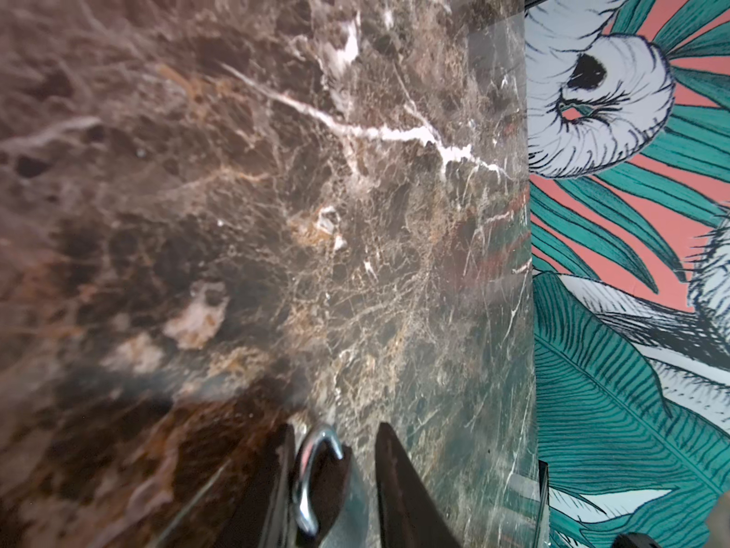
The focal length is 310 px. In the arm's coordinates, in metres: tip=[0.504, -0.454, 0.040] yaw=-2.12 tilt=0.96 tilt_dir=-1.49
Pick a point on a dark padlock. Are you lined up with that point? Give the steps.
Dark padlock: at (331, 503)
Spot straight below the gripper: (299, 427)
Error right in the picture ≈ 0.002 m
Error up in the picture ≈ -0.020 m
Picture right, in the arm's axes = (cos(yaw), sin(yaw)) = (cos(-2.12), sin(-2.12)) = (-0.522, -0.853)
Picture up, in the arm's axes = (-sin(yaw), cos(yaw)) = (0.853, -0.522)
Move = error right × picture right + error up × picture up = 0.002 × (-0.522, -0.853) + (-0.020) × (0.853, -0.522) = (-0.018, 0.009) m
Target = tip + move = (0.504, -0.454) + (-0.018, 0.009) = (0.486, -0.445) m
Length of the move = √((-0.018)² + 0.009²) = 0.02012 m
Lined up (within 0.02 m)? 0.02012 ≥ 0.02, so no
